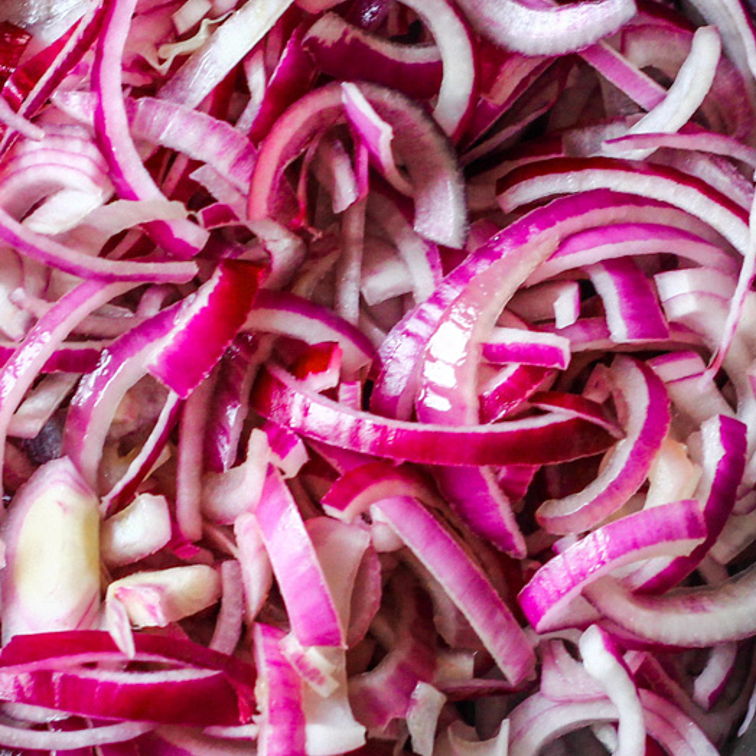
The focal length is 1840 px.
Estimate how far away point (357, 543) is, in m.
0.354
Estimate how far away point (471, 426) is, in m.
0.354
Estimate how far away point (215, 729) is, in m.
0.357
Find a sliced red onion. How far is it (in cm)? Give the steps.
Pixel: (430, 437)
Endpoints: (256, 409), (603, 449)
Span in the image = √((603 − 256)² + (449 − 409)²) = 349 px
Physical span ≈ 6.7 cm
Depth = focal length × physical span ÷ span in the image = 1840 × 6.7 ÷ 349 = 35.3 cm
